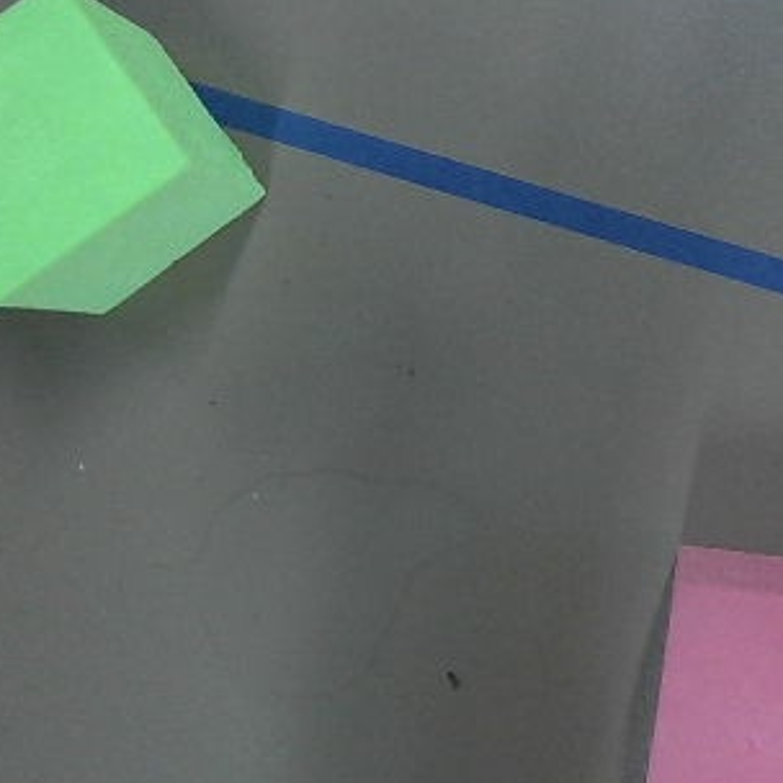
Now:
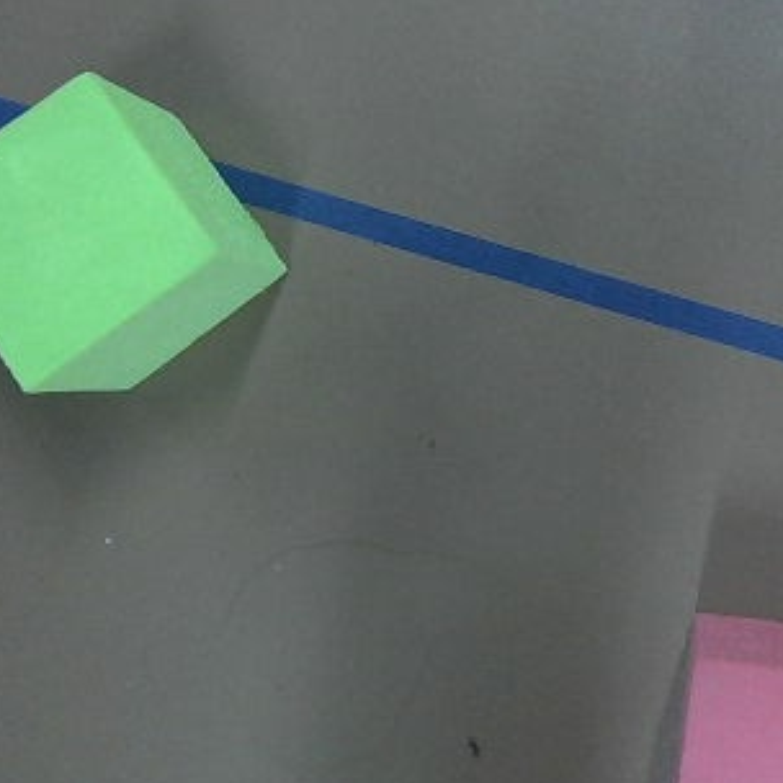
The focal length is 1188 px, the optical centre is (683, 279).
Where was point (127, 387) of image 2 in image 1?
[103, 310]
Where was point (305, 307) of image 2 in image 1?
[284, 232]
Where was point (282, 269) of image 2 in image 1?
[260, 191]
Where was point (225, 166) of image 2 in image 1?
[202, 86]
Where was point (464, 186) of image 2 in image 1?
[447, 110]
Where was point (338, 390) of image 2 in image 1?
[318, 316]
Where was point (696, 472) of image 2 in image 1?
[682, 403]
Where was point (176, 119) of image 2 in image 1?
[151, 36]
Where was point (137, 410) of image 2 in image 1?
[113, 334]
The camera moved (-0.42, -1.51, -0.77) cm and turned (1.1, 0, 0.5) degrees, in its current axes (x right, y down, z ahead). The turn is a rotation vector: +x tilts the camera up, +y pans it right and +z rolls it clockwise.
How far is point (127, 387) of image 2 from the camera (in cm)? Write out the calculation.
Match in image 1: (103, 310)
Lens distortion: small
Corrected for the turn = (103, 310) rotated by (-1.1, 0, -0.5) degrees = (103, 338)
Shift in y = 338 − 387 = -49 px
Pixels from centre = 338 − 279 = 59 px
Depth = (focal length × move down − pixels from centre × move ahead) / shift = (1188 × (-1.51) − 59 × (-0.77)) / (-49) = (-1793.88 − (-45.43)) / (-49) = -1748.45 / (-49) = 35.7 cm
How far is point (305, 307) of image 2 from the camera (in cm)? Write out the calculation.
Match in image 1: (284, 232)
Lens distortion: small
Corrected for the turn = (284, 232) rotated by (-1.1, 0, -0.5) degrees = (284, 258)
Shift in y = 258 − 307 = -49 px
Pixels from centre = 258 − 279 = -21 px
Depth = (focal length × move down − pixels from centre × move ahead) / shift = (1188 × (-1.51) − (-21) × (-0.77)) / (-49) = (-1793.88 − 16.17) / (-49) = -1810.05 / (-49) = 36.9 cm
